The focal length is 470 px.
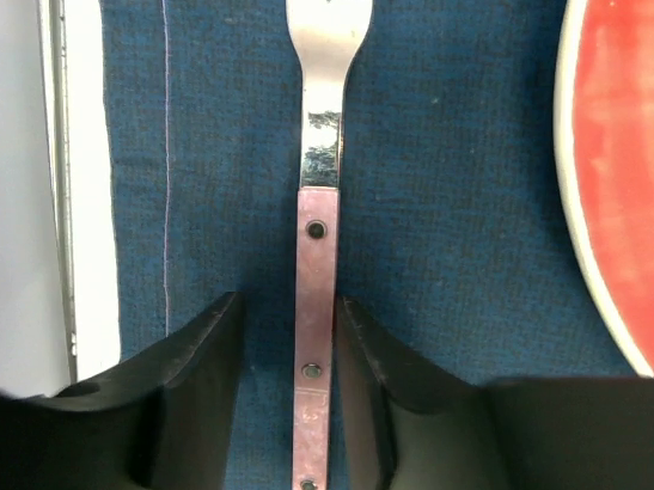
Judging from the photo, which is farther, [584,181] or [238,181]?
[238,181]

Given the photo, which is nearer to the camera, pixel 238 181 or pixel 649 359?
pixel 649 359

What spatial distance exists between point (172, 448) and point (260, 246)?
0.08 m

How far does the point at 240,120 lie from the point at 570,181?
89 mm

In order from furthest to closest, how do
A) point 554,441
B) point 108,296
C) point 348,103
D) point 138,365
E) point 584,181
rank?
1. point 108,296
2. point 348,103
3. point 584,181
4. point 138,365
5. point 554,441

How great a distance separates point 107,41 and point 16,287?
9.7 centimetres

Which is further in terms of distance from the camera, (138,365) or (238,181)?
(238,181)

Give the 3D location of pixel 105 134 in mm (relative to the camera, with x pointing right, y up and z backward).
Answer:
(-71, 36, -147)

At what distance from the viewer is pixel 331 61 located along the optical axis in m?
0.13

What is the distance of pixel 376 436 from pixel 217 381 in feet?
0.16

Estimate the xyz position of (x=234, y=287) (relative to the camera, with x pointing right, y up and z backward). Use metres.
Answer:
(-0.030, -0.014, -0.150)

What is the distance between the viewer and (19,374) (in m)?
0.17

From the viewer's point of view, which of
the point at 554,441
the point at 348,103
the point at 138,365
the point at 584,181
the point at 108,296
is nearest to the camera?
the point at 554,441

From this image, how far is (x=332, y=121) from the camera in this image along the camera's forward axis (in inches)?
5.19

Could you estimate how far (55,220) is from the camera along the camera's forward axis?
0.16 meters

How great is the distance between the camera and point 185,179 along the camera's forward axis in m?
0.14

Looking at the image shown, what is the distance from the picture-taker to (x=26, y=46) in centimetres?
14.5

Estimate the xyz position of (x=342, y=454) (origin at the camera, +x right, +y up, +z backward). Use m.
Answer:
(0.005, -0.072, -0.160)

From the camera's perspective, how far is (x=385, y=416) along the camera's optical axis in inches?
2.34

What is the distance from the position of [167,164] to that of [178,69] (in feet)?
0.09

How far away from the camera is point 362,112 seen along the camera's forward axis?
0.434 feet

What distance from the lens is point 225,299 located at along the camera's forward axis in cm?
13.6

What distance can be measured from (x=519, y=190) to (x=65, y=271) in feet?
0.50
